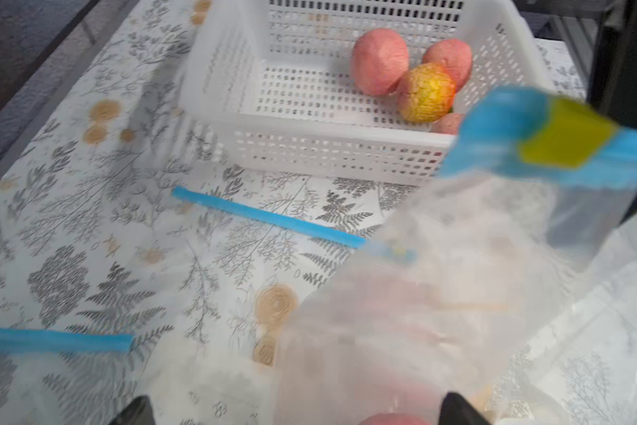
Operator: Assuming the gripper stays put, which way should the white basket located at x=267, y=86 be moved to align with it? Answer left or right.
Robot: Right
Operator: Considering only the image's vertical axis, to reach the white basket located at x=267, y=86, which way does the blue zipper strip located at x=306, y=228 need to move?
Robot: Up
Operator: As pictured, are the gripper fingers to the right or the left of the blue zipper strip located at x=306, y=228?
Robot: Left
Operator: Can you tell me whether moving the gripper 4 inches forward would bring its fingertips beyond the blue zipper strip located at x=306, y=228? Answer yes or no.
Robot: No
